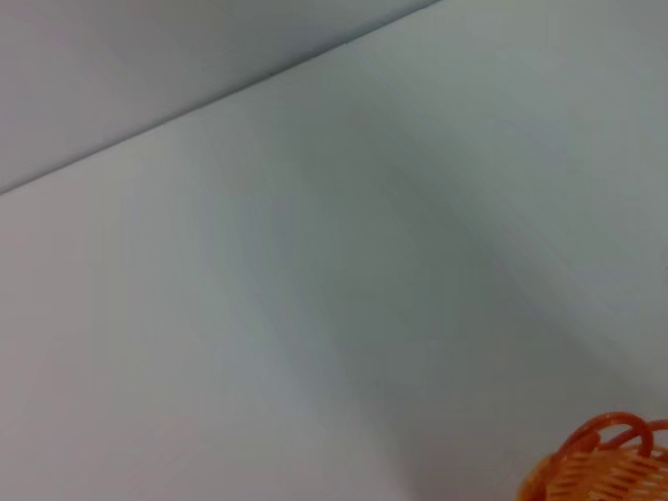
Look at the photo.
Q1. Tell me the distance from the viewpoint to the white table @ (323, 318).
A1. 334 millimeters

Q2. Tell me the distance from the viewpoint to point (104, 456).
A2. 288 millimeters

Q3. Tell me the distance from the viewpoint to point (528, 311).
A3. 355 millimeters

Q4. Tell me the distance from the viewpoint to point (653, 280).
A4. 379 millimeters

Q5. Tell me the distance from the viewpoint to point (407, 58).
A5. 422 millimeters

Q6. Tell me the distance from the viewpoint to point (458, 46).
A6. 433 millimeters

